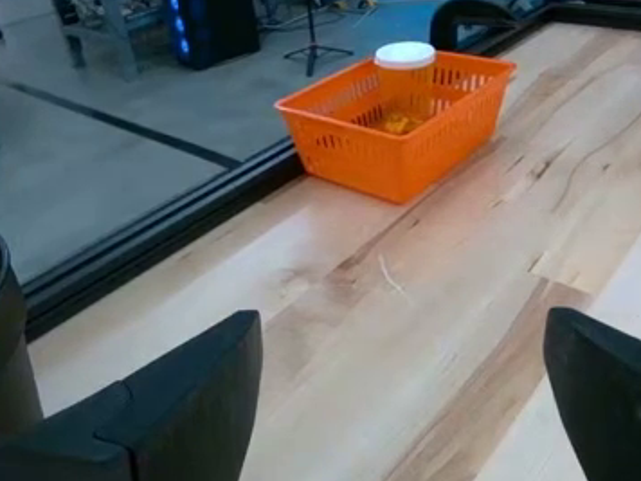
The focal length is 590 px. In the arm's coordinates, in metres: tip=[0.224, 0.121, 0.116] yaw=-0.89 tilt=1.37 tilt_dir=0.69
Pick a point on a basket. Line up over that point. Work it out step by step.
Basket: at (384, 164)
Spot straight below the gripper: below the image
Offset right in the image: about 0.003 m
Offset up in the image: about 0.258 m
Image right, in the arm's axes = (cos(yaw), sin(yaw)) = (cos(-0.89), sin(-0.89)) = (0.629, -0.777)
Image up, in the arm's axes = (-sin(yaw), cos(yaw)) = (0.777, 0.629)
Move = offset right * image right + offset up * image up = 0.003 * (0.629, -0.777) + 0.258 * (0.777, 0.629) = (0.202, 0.160) m
Target = tip + move = (0.224, 0.121) + (0.202, 0.160) = (0.426, 0.281) m
Length of the move = sqrt(0.202^2 + 0.160^2) = 0.258 m
Lined up before moving (within 0.02 m)? 0.258 >= 0.02, so no
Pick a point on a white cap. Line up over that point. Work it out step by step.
White cap: at (406, 56)
Spot straight below the gripper: below the image
Offset right in the image: about 0.024 m
Offset up in the image: about 0.350 m
Image right, in the arm's axes = (cos(yaw), sin(yaw)) = (cos(-0.89), sin(-0.89)) = (0.629, -0.777)
Image up, in the arm's axes = (-sin(yaw), cos(yaw)) = (0.777, 0.629)
Move = offset right * image right + offset up * image up = 0.024 * (0.629, -0.777) + 0.350 * (0.777, 0.629) = (0.287, 0.202) m
Target = tip + move = (0.224, 0.121) + (0.287, 0.202) = (0.511, 0.323) m
Length of the move = sqrt(0.287^2 + 0.202^2) = 0.351 m
Lined up before moving (within 0.02 m)? 0.351 >= 0.02, so no
